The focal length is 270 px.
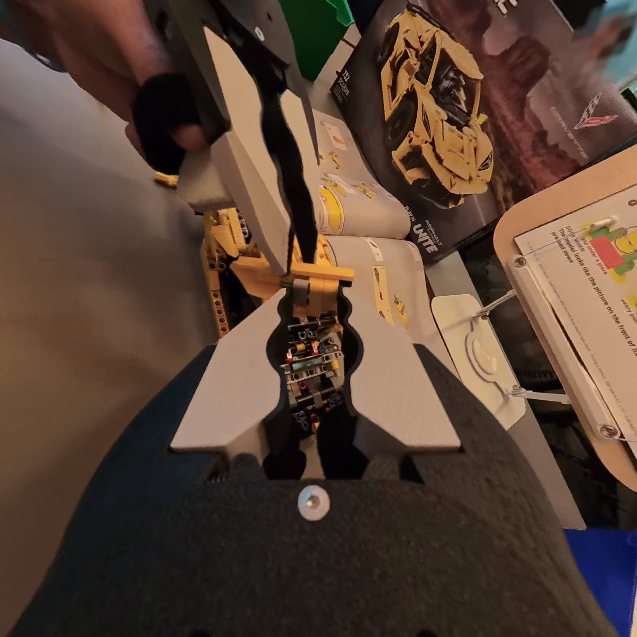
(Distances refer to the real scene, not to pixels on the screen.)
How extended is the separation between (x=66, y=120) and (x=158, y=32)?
8.08 inches

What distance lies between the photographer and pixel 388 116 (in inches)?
17.51

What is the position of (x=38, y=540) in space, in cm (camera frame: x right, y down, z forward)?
(-14.7, 11.6, 14.0)

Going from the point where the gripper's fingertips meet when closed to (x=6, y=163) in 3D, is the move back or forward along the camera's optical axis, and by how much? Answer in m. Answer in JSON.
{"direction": "forward", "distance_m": 0.041}

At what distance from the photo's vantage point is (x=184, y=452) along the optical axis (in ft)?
0.205

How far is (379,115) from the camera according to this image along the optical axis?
1.493 feet

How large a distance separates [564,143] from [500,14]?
0.586 feet

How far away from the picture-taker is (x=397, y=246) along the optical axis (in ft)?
1.276

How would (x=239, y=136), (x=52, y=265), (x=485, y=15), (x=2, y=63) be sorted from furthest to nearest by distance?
(x=485, y=15)
(x=2, y=63)
(x=52, y=265)
(x=239, y=136)

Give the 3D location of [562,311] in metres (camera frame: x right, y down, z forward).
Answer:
(0.272, -0.008, 0.298)

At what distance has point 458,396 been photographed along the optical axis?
0.246 feet

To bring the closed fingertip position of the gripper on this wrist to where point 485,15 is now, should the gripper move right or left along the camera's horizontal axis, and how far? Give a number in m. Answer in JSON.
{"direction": "right", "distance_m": 0.209}

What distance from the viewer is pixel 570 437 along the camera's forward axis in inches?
73.94

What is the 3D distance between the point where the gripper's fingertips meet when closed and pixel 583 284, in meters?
0.324

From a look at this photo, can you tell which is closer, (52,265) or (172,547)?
(172,547)

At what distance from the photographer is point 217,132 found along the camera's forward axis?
0.365ft

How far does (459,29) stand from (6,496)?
2.064ft

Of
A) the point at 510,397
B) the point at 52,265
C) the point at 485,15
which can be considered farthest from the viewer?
the point at 510,397

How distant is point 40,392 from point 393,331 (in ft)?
0.681

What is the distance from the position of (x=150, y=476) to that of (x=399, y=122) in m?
0.543

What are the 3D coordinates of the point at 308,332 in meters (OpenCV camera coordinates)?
(-0.009, 0.013, 0.237)

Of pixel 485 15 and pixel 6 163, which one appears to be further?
pixel 485 15

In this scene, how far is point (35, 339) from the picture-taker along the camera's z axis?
6.60 inches

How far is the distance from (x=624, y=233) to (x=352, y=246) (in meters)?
0.284

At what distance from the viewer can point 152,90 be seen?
0.386 ft

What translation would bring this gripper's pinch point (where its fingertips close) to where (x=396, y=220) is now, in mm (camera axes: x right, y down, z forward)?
(118, -133, 251)

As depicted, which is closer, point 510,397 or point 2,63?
point 2,63
